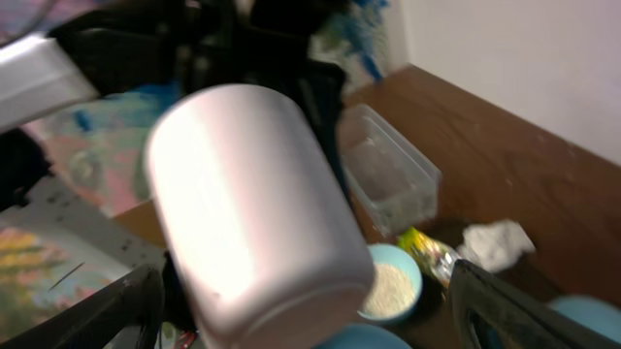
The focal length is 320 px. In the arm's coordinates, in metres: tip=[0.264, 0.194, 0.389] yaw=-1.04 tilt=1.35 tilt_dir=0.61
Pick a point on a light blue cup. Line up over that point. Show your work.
Light blue cup: pixel (386, 253)
Going straight down, the gripper lands at: (306, 288)
Gap right in the picture ~ 0.007 m
Gap up in the picture ~ 0.263 m
Picture right, in the arm's axes = (cos(yaw), sin(yaw)) = (cos(-1.04), sin(-1.04)) = (0.506, -0.862)
Picture up, in the arm's axes = (-sin(yaw), cos(yaw)) = (0.862, 0.506)
Move = gap right * picture right + gap up * picture up = 0.007 * (0.506, -0.862) + 0.263 * (0.862, 0.506) = (0.230, 0.127) m
New position = tip + move = (0.264, 0.194) + (0.230, 0.127) = (0.494, 0.321) m
Distance to move = sqrt(0.230**2 + 0.127**2) = 0.263 m
Lined up to begin with (within 0.02 m)? 0.263 >= 0.02, so no
